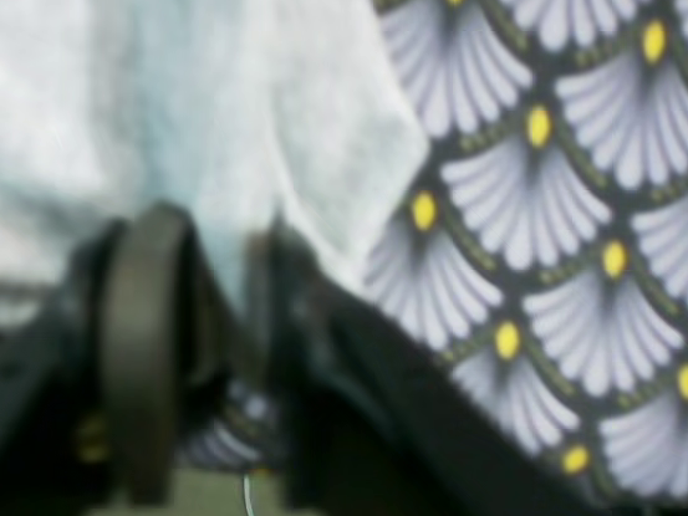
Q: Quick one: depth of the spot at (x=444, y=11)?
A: Approximately 12.2cm.
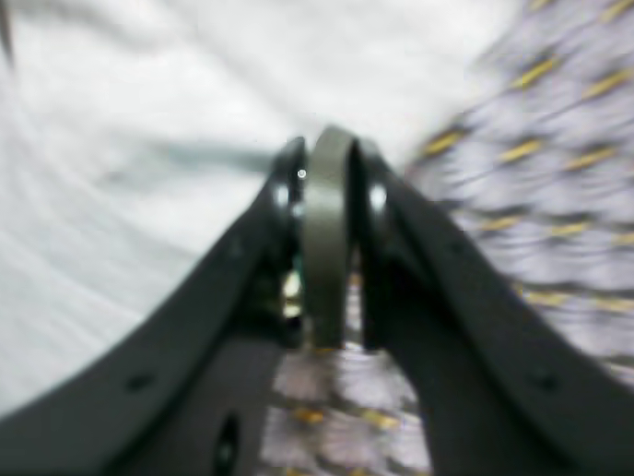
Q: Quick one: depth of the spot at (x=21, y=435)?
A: Approximately 5.3cm.
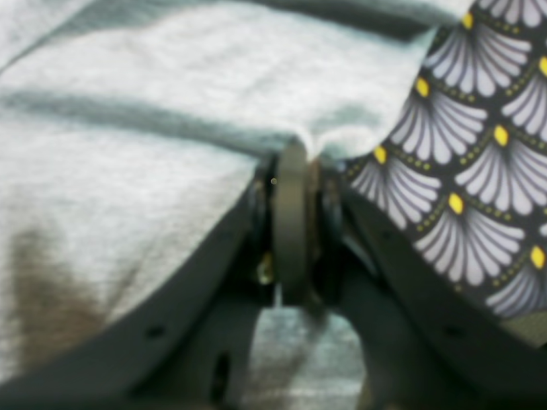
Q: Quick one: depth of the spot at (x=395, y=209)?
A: Approximately 11.7cm.
